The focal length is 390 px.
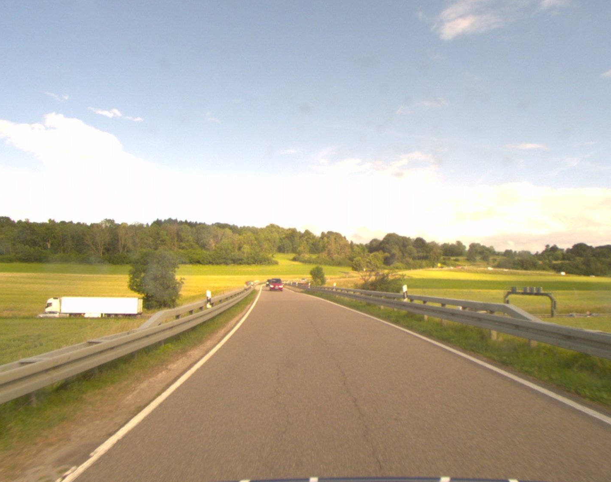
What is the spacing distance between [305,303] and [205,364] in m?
17.4

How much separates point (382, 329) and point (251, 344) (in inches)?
182

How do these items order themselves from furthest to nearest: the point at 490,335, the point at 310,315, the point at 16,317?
the point at 16,317, the point at 310,315, the point at 490,335

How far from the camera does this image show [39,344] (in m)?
38.6

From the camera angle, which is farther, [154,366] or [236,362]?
[236,362]

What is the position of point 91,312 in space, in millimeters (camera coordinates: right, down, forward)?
(-39791, 13211, 72298)

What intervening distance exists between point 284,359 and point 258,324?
6344mm

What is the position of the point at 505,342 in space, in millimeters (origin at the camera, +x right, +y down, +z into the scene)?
(3569, 1802, 6699)

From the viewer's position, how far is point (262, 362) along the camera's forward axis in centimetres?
771

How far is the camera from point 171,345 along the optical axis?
9.35 meters

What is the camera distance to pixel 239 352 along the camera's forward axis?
29.0ft

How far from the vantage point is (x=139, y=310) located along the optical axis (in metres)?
72.1

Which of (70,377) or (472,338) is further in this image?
(472,338)

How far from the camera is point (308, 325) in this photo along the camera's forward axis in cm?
1343

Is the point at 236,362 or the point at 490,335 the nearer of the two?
the point at 490,335

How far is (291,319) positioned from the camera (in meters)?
15.6

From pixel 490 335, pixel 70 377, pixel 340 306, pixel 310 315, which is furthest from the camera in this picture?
pixel 340 306

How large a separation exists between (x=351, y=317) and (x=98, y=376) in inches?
482

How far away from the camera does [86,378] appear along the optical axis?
4.98m

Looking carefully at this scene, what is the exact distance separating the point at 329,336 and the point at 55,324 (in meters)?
56.2

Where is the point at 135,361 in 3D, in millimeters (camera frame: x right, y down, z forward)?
(-3145, 2238, 7090)

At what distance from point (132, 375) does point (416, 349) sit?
586 centimetres

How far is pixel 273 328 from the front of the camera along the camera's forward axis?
12.9 m
